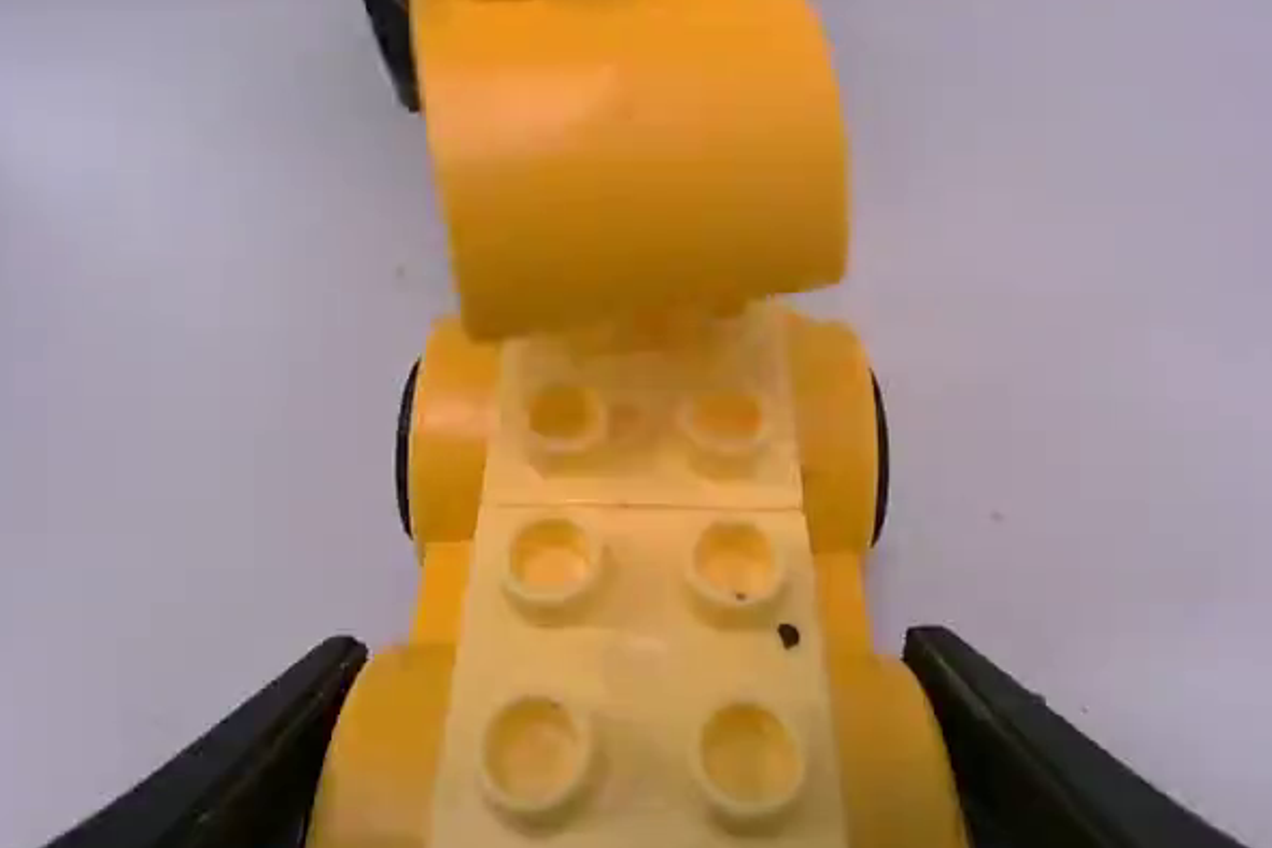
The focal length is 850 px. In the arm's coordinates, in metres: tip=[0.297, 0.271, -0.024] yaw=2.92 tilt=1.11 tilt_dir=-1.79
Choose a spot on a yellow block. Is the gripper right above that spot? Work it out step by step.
Yellow block: pixel (629, 93)
Spot straight below the gripper: (641, 680)
Error right in the image: about 0.000 m
Error up in the image: about 0.026 m
Image right, in the arm's axes = (cos(yaw), sin(yaw)) = (cos(2.92), sin(2.92)) = (-0.976, 0.220)
Image up, in the arm's axes = (-sin(yaw), cos(yaw)) = (-0.220, -0.976)
Move = error right * image right + error up * image up = 0.000 * (-0.976, 0.220) + 0.026 * (-0.220, -0.976) = (-0.006, -0.025) m
Goal = tip + move = (0.297, 0.271) + (-0.006, -0.025) = (0.291, 0.246) m
Length of the move = sqrt((-0.006)^2 + (-0.025)^2) = 0.026 m
Lined up (within 0.02 m)? 0.026 >= 0.02, so no
